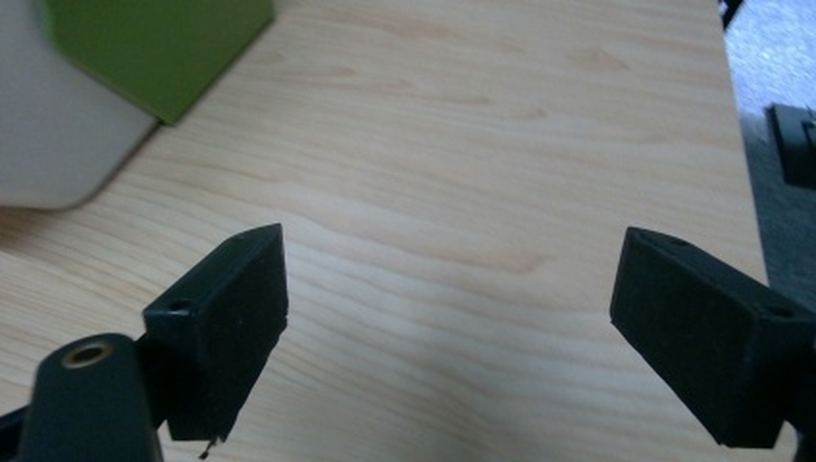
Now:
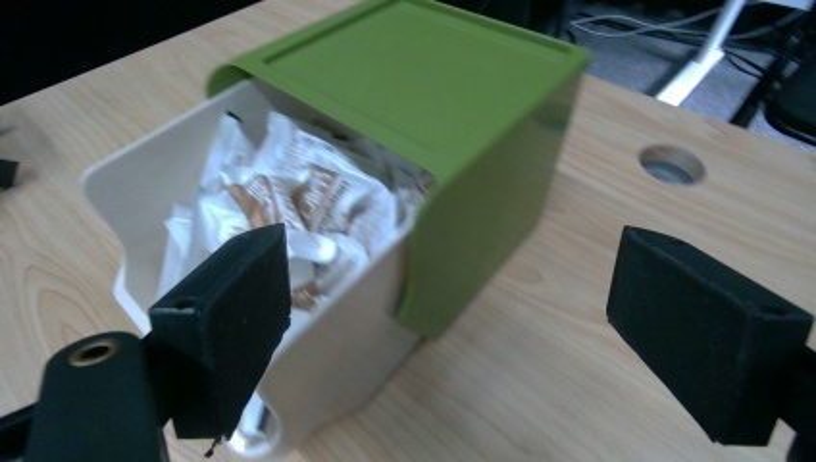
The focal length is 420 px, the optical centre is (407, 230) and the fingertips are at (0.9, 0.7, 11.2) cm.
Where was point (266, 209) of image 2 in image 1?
out of view
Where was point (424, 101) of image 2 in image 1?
out of view
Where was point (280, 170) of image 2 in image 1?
out of view
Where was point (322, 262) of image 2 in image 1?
out of view
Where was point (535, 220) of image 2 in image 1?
[271, 17]
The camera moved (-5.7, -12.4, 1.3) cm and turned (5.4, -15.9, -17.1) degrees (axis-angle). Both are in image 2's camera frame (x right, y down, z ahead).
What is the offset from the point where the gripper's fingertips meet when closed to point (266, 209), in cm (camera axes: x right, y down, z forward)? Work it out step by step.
Match in image 1: out of view, so can't triangulate
Depth by eye: about 19.1 cm
Right of the camera = (x - centre x) * depth / focal length = (266 - 407) * 19.1 / 420 = -6.4 cm
Down from the camera = (y - centre y) * depth / focal length = (209 - 230) * 19.1 / 420 = -1.0 cm
From the fingertips = (right, down, depth) - fingertips = (-6.4, -1.0, 19.1) - (0.9, 0.7, 11.2) = (-7.3, -1.7, 7.9) cm
Between the fingers? no
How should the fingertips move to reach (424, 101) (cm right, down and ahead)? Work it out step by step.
Match in image 1: out of view, so can't triangulate
Depth by eye: about 18.9 cm
Right of the camera = (x - centre x) * depth / focal length = (424 - 407) * 18.9 / 420 = 0.8 cm
Down from the camera = (y - centre y) * depth / focal length = (101 - 230) * 18.9 / 420 = -5.8 cm
From the fingertips = (right, down, depth) - fingertips = (0.8, -5.8, 18.9) - (0.9, 0.7, 11.2) = (-0.1, -6.5, 7.7) cm
Between the fingers? no
